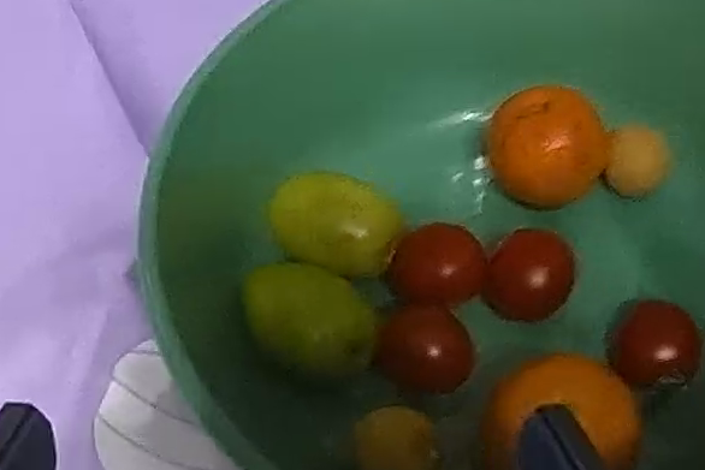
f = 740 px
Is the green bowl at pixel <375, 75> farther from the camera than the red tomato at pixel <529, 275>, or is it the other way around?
That would be the green bowl.
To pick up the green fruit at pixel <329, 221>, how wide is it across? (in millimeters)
Approximately 30 mm.
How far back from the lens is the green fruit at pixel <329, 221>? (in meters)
I'd say 0.232 m.
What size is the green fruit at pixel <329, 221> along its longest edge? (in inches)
I make the green fruit at pixel <329, 221> about 1.7 in.
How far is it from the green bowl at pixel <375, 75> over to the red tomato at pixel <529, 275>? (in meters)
Estimated: 0.088 m.
